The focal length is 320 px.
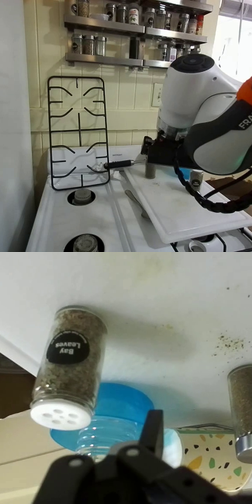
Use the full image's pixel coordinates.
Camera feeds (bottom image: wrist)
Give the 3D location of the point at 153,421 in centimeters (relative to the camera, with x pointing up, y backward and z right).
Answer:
(-1.9, -14.0, 1.2)

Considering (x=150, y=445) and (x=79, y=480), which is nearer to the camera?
(x=79, y=480)

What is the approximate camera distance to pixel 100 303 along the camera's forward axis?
0.843 feet

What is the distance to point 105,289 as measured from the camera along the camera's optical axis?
24.4 centimetres

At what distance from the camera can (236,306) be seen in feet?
0.79

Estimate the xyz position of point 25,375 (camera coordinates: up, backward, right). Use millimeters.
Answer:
(5, -669, -191)

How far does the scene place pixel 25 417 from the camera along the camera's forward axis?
108.4cm

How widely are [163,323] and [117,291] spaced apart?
0.155 ft

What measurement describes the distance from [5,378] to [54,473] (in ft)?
1.88

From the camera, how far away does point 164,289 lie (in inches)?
9.37

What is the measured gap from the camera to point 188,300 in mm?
244

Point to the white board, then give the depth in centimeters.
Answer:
[176,287], 23.4 centimeters

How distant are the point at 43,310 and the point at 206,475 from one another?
0.789 feet

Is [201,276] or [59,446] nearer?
[201,276]

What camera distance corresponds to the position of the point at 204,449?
34.7 cm

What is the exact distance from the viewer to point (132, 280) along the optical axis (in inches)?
9.24

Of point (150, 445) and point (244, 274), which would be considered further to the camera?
point (244, 274)

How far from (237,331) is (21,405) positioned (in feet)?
1.55
